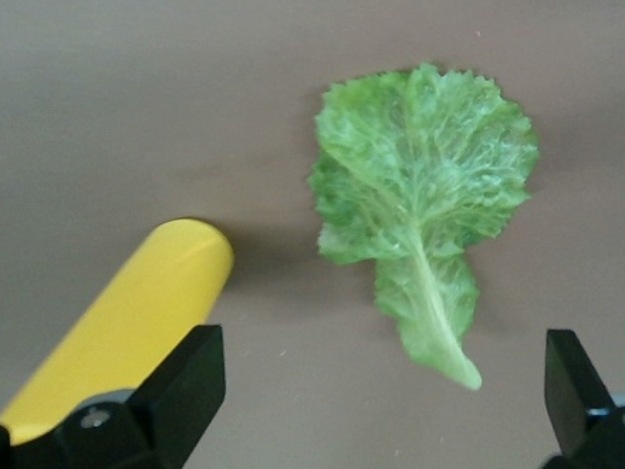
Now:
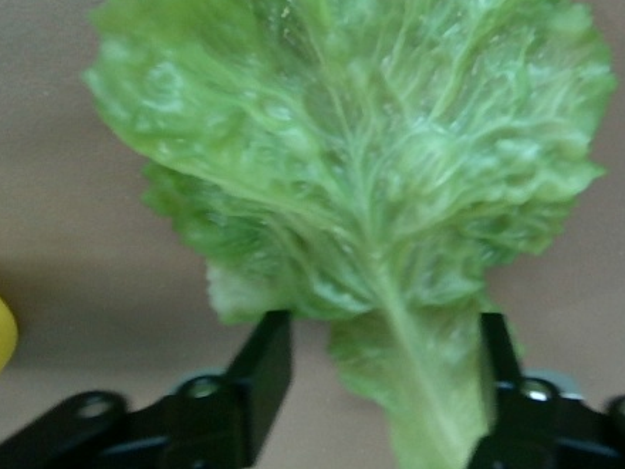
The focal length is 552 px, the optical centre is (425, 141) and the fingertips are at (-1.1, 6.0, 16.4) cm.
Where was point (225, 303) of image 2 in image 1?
[325, 250]
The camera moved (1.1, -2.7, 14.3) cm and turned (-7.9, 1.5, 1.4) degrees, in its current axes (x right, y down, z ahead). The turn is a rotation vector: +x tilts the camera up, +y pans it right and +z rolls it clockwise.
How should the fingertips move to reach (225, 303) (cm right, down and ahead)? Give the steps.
In image 1: (325, 250)
Lens distortion: small
With the camera's turn undone = (325, 250) rotated by (7.9, -1.5, -1.4) degrees = (314, 175)
Parallax in y = 175 - 303 = -128 px
Pixels from centre = 175 - 141 = 34 px
Depth = (focal length × move down - pixels from centre × move ahead) / parallax = (552 × (-2.7) - 34 × 14.3) / (-128) = (-1490.4 - 486.2) / (-128) = -1976.6 / (-128) = 15.4 cm
Right of the camera = (x - centre x) × depth / focal length = (225 - 425) × 15.4 / 552 = -5.6 cm
Down from the camera = (y - centre y) × depth / focal length = (303 - 141) × 15.4 / 552 = 4.5 cm
From the fingertips = (right, down, depth) - fingertips = (-5.6, 4.5, 15.4) - (-1.1, 6.0, 16.4) = (-4.5, -1.5, -1.0) cm
Between the fingers? maybe
